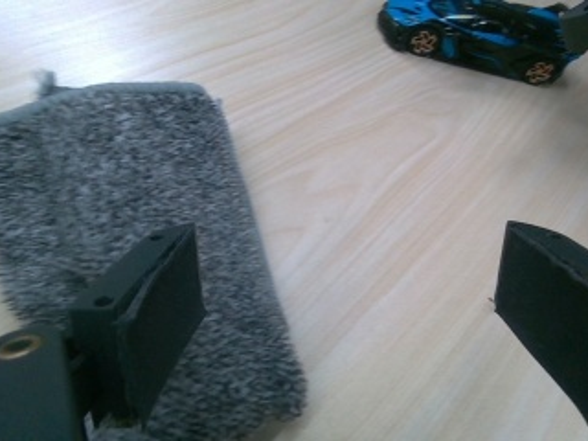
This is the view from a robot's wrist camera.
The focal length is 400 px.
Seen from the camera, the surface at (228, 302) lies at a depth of 136 mm.
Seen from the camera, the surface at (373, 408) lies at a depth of 149 mm.
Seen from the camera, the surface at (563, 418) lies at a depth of 156 mm.
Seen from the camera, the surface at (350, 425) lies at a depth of 145 mm.
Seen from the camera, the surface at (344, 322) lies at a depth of 167 mm.
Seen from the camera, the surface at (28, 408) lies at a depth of 52 mm.
